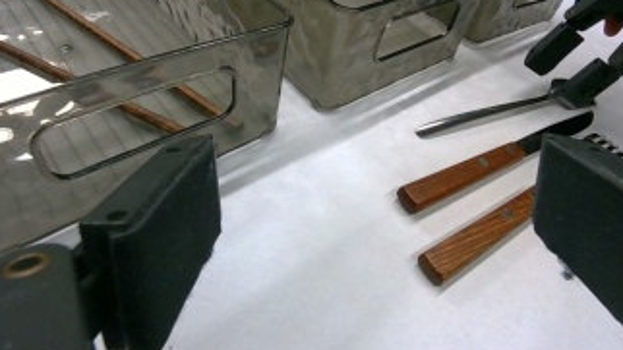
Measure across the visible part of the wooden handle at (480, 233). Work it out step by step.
Real size ~ 1.5 cm
Edges: (473, 222), (489, 248)
Size in the image = sqrt((489 - 473)**2 + (248 - 222)**2) = 31 px
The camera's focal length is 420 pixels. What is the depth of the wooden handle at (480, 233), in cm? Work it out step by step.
Depth = focal length * real size / size in the image = 420 * 1.5 / 31 = 20.3 cm
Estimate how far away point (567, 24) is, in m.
0.305
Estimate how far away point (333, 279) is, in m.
0.192
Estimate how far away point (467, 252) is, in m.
0.206
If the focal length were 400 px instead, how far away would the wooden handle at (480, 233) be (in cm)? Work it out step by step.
Depth = focal length * real size / size in the image = 400 * 1.5 / 31 = 19.4 cm
